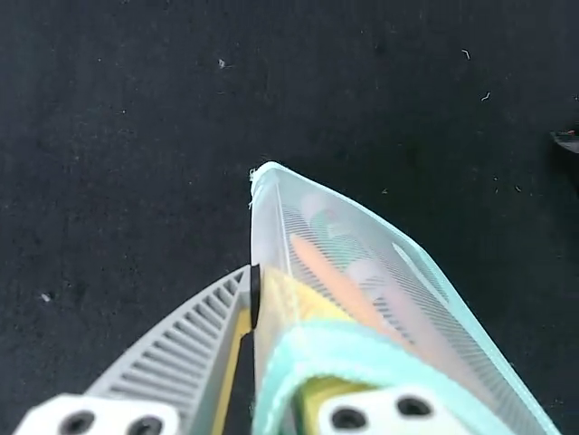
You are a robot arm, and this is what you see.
<question>Checking: how far is the point at (x=479, y=75) from my camera right now? Use centimeters.</question>
<answer>I'd estimate 21.6 centimeters.</answer>
<question>how far behind the point at (x=339, y=404), depth-wise, is the point at (x=176, y=210)? Use centimeters.</question>
<answer>It's 13.7 centimeters farther away.</answer>
<question>I need to know if the point at (x=186, y=149) is closer than 45 centimeters to the camera. Answer yes or no.</question>
<answer>yes</answer>
<question>Can you tell how far the point at (x=14, y=118) is from the camera? Use centimeters.</question>
<answer>It's 19.7 centimeters away.</answer>
<question>In this picture, how far from the camera is the point at (x=49, y=188)? Use centimeters.</question>
<answer>Maybe 20.2 centimeters.</answer>
<question>What's the range from the camera to the point at (x=228, y=310)? Use centimeters.</question>
<answer>10.8 centimeters, roughly.</answer>
